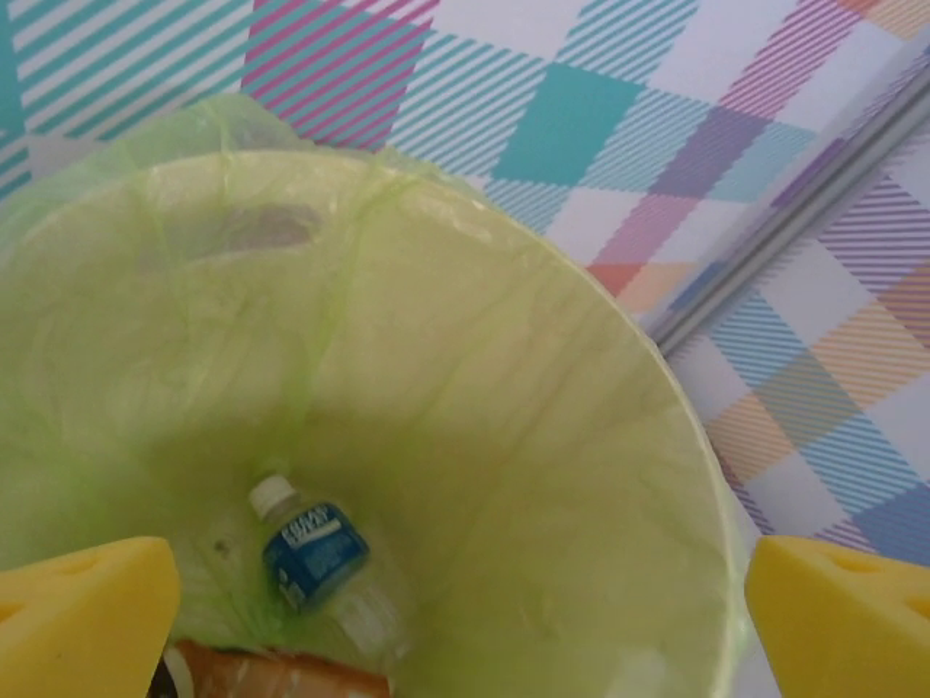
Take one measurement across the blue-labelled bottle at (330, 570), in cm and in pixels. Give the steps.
True size ~ 15.6 cm
Endpoints: (250, 495), (409, 644)
Apparent size = sqrt((409 - 250)**2 + (644 - 495)**2) = 218 px
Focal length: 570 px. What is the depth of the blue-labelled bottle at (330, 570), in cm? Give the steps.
Distance = focal length * true size / apparent size = 570 * 15.6 / 218 = 40.8 cm
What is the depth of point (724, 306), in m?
0.719
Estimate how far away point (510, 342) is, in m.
0.317
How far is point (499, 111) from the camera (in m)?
0.355
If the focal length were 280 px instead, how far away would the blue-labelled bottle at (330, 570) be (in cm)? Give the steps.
Distance = focal length * true size / apparent size = 280 * 15.6 / 218 = 20.0 cm
